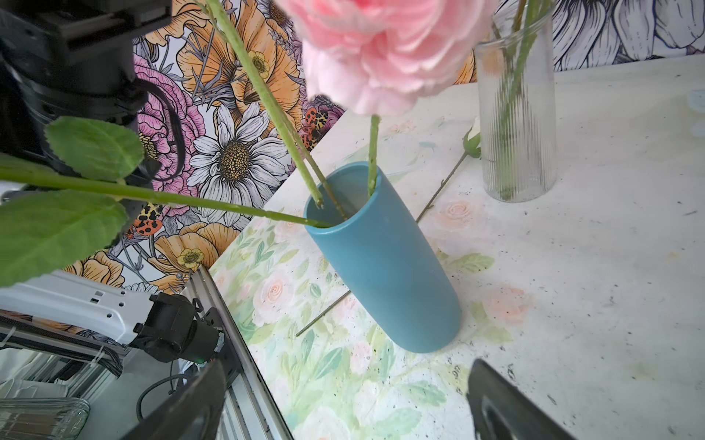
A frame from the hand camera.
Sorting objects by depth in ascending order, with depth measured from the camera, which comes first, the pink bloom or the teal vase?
the pink bloom
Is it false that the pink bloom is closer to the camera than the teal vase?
no
